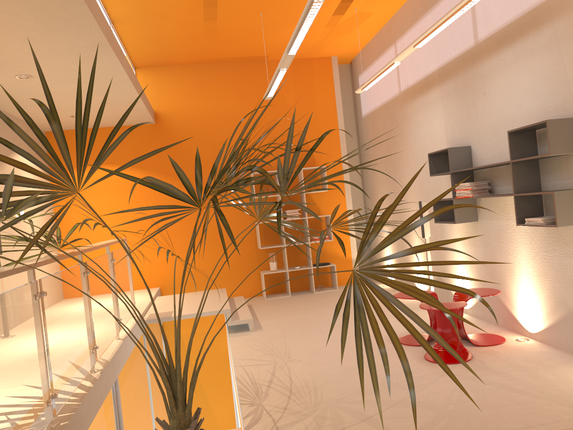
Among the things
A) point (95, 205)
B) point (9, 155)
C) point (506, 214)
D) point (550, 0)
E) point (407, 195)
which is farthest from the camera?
point (95, 205)

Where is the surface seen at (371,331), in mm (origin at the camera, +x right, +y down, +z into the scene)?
(906, 1239, 5269)

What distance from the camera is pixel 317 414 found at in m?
3.34

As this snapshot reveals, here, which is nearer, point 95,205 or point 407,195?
point 407,195

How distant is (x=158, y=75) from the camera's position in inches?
311

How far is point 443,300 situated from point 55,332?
15.4 ft

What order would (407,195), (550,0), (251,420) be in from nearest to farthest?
(251,420) → (550,0) → (407,195)

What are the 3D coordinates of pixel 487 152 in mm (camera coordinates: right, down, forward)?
(1970, -617, 4861)

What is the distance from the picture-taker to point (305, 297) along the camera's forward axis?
7.62 metres

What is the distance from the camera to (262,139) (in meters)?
8.16

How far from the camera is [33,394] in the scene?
238cm

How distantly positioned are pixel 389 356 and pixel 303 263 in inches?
156

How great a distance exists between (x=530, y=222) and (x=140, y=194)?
5.79 meters

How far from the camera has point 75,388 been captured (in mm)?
3054

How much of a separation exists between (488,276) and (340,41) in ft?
14.2

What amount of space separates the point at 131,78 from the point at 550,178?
4.28m

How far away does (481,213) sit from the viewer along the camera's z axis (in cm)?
508

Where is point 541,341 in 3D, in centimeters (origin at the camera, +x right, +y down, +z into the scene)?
(223, 111, 435)

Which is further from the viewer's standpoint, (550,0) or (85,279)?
(550,0)

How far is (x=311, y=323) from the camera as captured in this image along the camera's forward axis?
5.90 metres

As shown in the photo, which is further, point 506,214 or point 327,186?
point 327,186

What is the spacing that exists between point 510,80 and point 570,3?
2.84 feet

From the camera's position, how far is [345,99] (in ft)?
29.2
